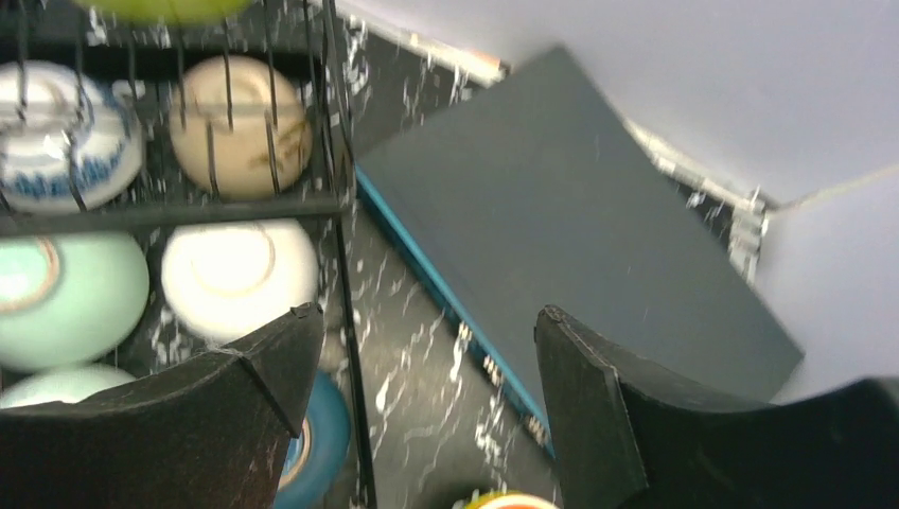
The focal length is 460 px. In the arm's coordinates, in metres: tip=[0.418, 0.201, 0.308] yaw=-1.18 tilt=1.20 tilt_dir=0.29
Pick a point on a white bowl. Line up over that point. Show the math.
White bowl: at (239, 265)
Spot straight below the gripper: (360, 374)
Gap right in the image ≈ -0.095 m
Gap up in the image ≈ 0.066 m
Image right, in the arm's axes = (cos(yaw), sin(yaw)) = (cos(-1.18), sin(-1.18)) = (0.381, -0.925)
Image up, in the arm's axes = (-sin(yaw), cos(yaw)) = (0.925, 0.381)
Move = gap right × image right + gap up × image up = -0.095 × (0.381, -0.925) + 0.066 × (0.925, 0.381) = (0.025, 0.113) m
New position = tip + move = (0.418, 0.201) + (0.025, 0.113) = (0.443, 0.314) m
Distance to move = √(0.025² + 0.113²) = 0.116 m
Lined up before the move (within 0.02 m)? 0.116 ≥ 0.02, so no
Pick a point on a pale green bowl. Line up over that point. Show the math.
Pale green bowl: at (73, 276)
Spot straight below the gripper: (360, 374)
Gap right in the image ≈ -0.199 m
Gap up in the image ≈ 0.055 m
Image right, in the arm's axes = (cos(yaw), sin(yaw)) = (cos(-1.18), sin(-1.18)) = (0.381, -0.925)
Image up, in the arm's axes = (-sin(yaw), cos(yaw)) = (0.925, 0.381)
Move = gap right × image right + gap up × image up = -0.199 × (0.381, -0.925) + 0.055 × (0.925, 0.381) = (-0.025, 0.205) m
New position = tip + move = (0.418, 0.201) + (-0.025, 0.205) = (0.393, 0.406) m
Distance to move = √((-0.025)² + 0.205²) = 0.207 m
Lined up before the move (within 0.02 m)? 0.207 ≥ 0.02, so no
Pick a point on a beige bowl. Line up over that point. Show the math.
Beige bowl: at (245, 182)
Spot straight below the gripper: (360, 374)
Gap right in the image ≈ -0.105 m
Gap up in the image ≈ 0.146 m
Image right, in the arm's axes = (cos(yaw), sin(yaw)) = (cos(-1.18), sin(-1.18)) = (0.381, -0.925)
Image up, in the arm's axes = (-sin(yaw), cos(yaw)) = (0.925, 0.381)
Move = gap right × image right + gap up × image up = -0.105 × (0.381, -0.925) + 0.146 × (0.925, 0.381) = (0.095, 0.153) m
New position = tip + move = (0.418, 0.201) + (0.095, 0.153) = (0.513, 0.354) m
Distance to move = √(0.095² + 0.153²) = 0.180 m
Lined up before the move (within 0.02 m)? 0.180 ≥ 0.02, so no
